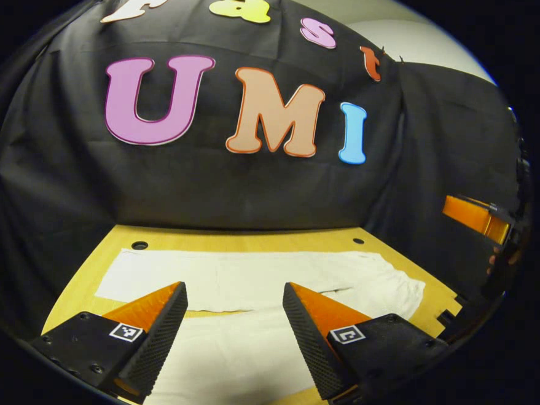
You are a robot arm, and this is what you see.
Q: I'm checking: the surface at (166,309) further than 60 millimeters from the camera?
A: yes
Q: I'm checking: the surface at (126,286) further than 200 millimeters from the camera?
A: yes
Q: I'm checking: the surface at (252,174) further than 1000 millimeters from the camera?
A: no
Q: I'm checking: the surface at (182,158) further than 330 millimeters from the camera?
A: yes
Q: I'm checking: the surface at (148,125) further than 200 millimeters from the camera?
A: yes
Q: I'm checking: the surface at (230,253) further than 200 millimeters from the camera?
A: yes
